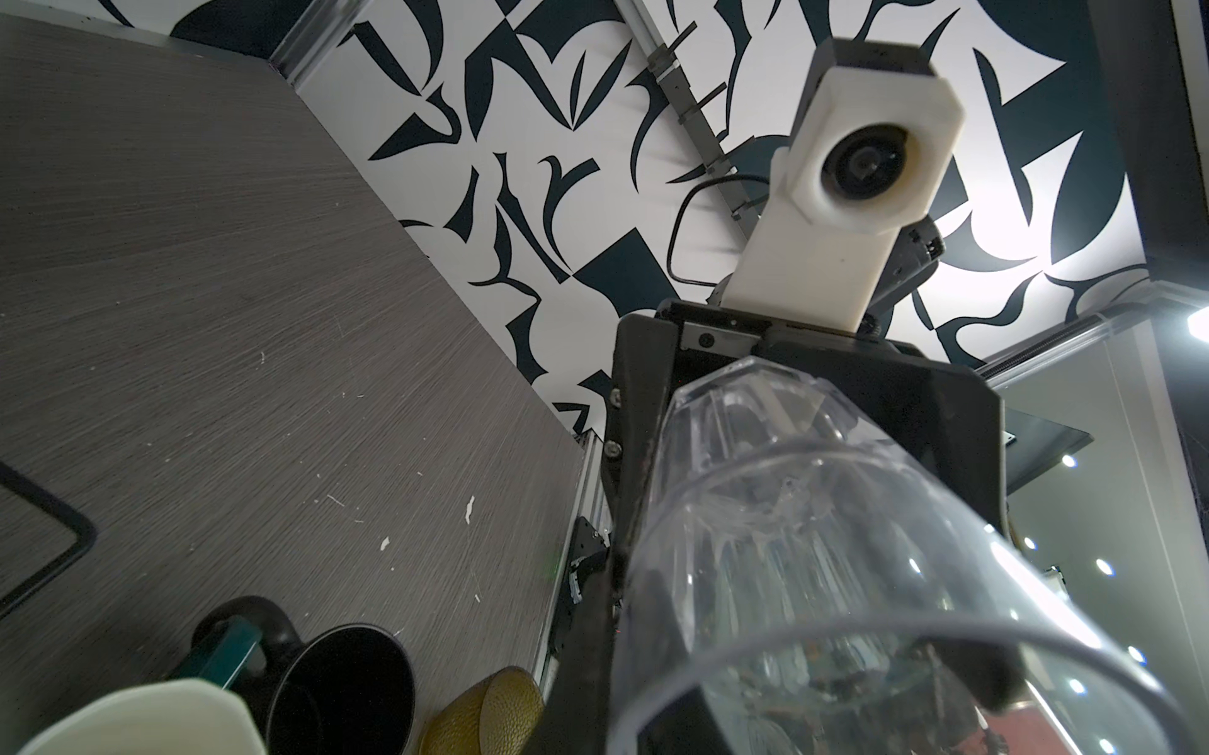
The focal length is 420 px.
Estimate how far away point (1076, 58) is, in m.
0.60
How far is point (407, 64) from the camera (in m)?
0.65
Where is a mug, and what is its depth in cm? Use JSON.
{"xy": [363, 690], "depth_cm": 26.6}
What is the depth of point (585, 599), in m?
0.08
